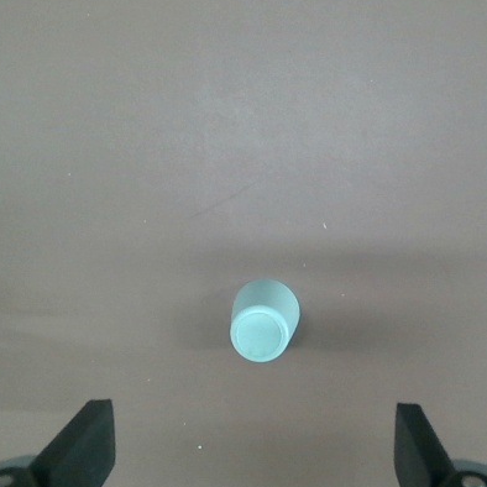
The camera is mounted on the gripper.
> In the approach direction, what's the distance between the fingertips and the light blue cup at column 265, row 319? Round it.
11 in
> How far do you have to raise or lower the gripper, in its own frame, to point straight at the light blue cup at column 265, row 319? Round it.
2 in down
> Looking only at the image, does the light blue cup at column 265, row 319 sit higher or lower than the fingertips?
higher
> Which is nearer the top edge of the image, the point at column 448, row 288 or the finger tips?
the point at column 448, row 288
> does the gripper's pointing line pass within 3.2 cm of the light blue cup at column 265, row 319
nope
